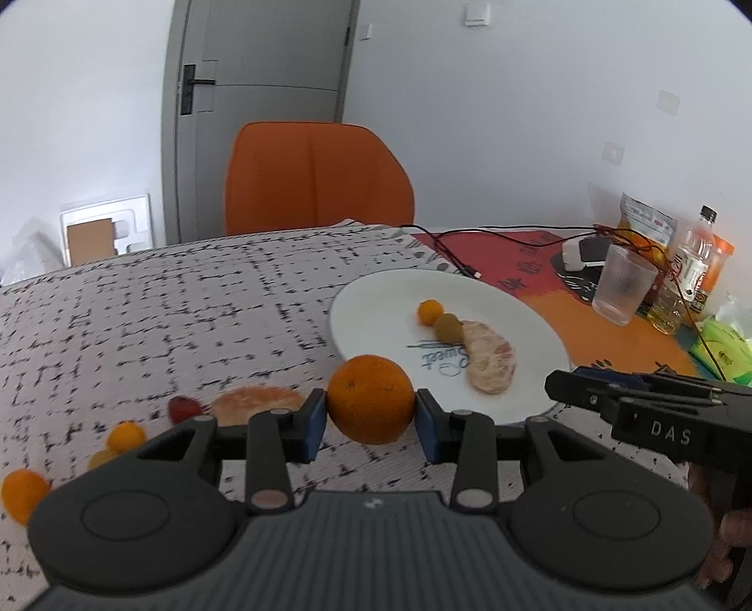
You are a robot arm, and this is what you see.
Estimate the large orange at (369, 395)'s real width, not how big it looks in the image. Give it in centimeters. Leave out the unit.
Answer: 3.4
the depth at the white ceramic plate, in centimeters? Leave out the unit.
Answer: 31.4
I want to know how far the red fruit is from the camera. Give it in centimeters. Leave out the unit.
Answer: 19.5
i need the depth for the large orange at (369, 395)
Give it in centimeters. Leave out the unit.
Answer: 12.8
